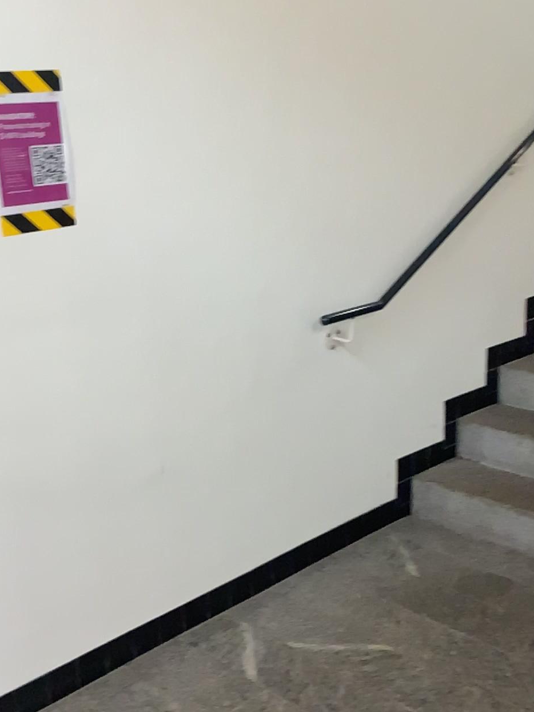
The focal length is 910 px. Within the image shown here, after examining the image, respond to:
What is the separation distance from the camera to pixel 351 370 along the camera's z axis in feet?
10.5

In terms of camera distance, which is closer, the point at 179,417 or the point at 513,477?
the point at 179,417

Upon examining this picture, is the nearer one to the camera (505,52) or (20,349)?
(20,349)

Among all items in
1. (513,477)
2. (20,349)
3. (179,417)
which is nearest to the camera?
(20,349)

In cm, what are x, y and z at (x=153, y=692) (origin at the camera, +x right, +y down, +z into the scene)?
(-31, 92, 248)

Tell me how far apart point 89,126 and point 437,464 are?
1.99 m

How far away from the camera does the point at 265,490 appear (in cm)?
298

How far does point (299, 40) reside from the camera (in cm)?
277

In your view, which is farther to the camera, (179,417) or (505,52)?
(505,52)

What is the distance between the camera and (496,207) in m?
3.74

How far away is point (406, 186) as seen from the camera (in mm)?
3271

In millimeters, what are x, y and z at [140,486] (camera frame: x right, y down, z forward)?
(-361, 373, 2593)

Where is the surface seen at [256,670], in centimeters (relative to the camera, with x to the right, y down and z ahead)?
(-3, 89, 258)

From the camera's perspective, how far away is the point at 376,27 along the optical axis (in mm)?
3017

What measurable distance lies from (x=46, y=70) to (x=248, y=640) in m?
1.70

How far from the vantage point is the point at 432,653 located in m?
2.66

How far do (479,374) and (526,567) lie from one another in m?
0.98

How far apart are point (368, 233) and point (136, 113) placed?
3.48 feet

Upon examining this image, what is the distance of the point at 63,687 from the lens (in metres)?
2.46

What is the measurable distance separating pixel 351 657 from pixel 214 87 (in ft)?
5.48

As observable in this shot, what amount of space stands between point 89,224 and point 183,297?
386 millimetres

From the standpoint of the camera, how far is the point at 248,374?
2.83 m

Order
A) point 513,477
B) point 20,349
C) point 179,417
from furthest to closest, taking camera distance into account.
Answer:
point 513,477 → point 179,417 → point 20,349
